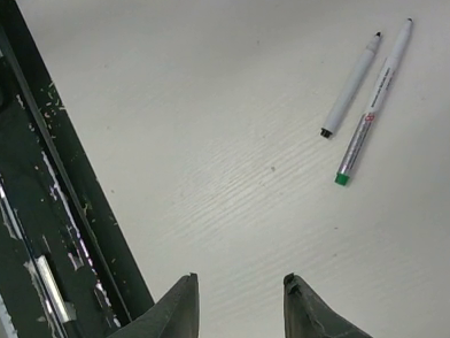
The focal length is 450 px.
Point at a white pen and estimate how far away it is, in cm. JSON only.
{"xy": [393, 61], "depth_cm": 32.9}
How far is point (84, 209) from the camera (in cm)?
43.8
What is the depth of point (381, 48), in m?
0.335
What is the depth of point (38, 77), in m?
0.455
